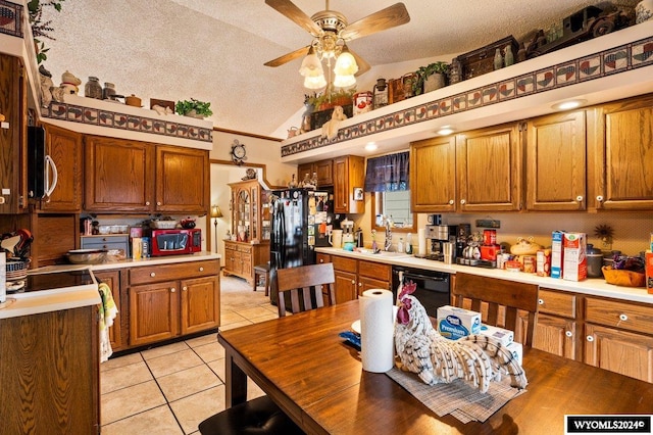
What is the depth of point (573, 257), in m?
2.404
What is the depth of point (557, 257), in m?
2.482
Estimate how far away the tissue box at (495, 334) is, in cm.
114.1
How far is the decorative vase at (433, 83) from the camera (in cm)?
311.9
